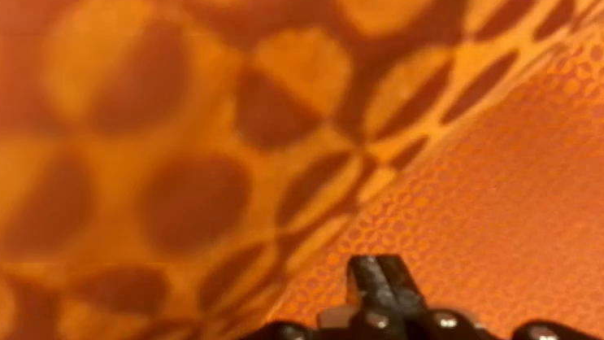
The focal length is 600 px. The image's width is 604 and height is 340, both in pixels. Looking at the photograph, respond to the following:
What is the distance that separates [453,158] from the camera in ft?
1.722

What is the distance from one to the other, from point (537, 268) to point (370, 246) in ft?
0.494

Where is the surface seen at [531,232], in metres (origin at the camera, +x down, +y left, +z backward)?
(0.056, -0.202, -0.539)

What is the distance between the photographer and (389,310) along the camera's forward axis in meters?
0.133

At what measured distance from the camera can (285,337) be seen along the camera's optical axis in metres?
0.116

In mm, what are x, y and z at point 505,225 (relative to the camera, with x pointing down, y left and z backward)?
(50, -179, -539)

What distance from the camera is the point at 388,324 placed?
0.411 ft

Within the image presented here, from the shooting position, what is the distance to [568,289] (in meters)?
0.546

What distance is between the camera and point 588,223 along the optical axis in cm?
53.2

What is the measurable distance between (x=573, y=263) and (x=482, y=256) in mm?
78

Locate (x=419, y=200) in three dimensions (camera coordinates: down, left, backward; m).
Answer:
(0.028, -0.104, -0.535)

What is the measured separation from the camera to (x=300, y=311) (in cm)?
53.8

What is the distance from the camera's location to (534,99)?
50.8 cm

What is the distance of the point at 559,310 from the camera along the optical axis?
55.1 centimetres
